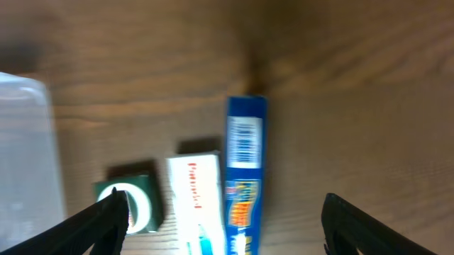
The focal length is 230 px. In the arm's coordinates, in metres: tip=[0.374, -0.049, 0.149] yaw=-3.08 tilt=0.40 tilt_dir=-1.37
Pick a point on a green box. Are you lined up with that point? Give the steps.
Green box: at (139, 185)
Where the gripper would land: (230, 176)
Gap right in the picture: about -0.099 m
Gap up in the picture: about -0.032 m
Picture right, in the arm's axes = (cos(yaw), sin(yaw)) = (cos(-3.08), sin(-3.08)) = (-0.998, -0.062)
Picture up, in the arm's axes = (-sin(yaw), cos(yaw)) = (0.062, -0.998)
Move = gap right * picture right + gap up * picture up = -0.099 * (-0.998, -0.062) + (-0.032) * (0.062, -0.998) = (0.097, 0.038) m
Target = tip + move = (0.374, -0.049) + (0.097, 0.038) = (0.471, -0.011) m
Distance to move = sqrt(0.097^2 + 0.038^2) = 0.104 m
Lined up (within 0.02 m)? 0.104 >= 0.02, so no
